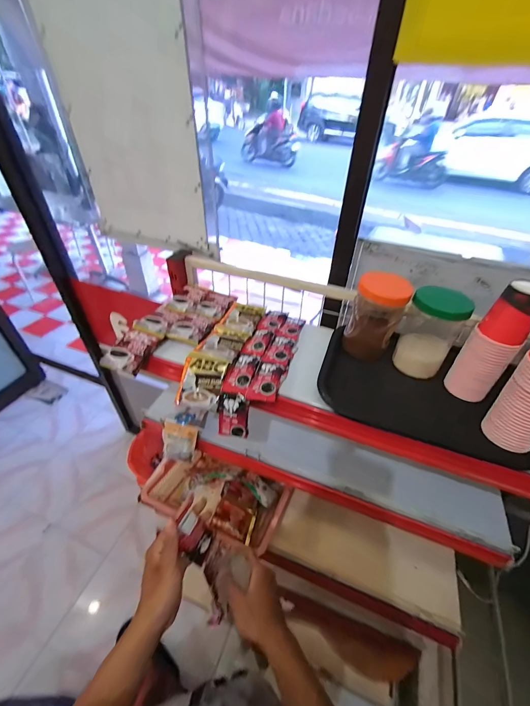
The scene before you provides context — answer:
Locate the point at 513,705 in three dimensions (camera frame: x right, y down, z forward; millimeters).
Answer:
(529, 745, 624)

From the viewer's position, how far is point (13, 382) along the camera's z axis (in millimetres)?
1993

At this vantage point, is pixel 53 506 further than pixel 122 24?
Yes

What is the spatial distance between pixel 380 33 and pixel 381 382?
23.45 inches

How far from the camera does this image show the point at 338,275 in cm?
69.1

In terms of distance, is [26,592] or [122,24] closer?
[122,24]

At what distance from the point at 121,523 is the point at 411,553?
1293 millimetres

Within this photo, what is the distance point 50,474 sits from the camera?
5.324 ft

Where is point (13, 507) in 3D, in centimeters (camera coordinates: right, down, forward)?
(-123.4, 76.5, 150.2)

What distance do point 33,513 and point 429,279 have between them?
6.458 ft

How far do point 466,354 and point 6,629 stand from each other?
1876mm

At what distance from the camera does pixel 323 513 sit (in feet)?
2.971

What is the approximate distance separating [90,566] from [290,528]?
1.051 metres

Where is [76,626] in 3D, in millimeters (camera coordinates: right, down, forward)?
(-761, 1115, 1239)

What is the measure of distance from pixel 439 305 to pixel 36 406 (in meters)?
2.227

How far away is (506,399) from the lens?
1.481ft

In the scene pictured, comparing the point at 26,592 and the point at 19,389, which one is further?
the point at 19,389

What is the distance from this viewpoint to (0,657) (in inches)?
44.92

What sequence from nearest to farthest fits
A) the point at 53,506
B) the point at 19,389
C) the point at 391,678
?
the point at 391,678, the point at 53,506, the point at 19,389

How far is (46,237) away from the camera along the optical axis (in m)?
1.004

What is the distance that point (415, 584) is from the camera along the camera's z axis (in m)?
0.790

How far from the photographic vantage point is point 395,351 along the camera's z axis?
61.1 cm

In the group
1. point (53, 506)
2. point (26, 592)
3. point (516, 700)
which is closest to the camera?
point (516, 700)
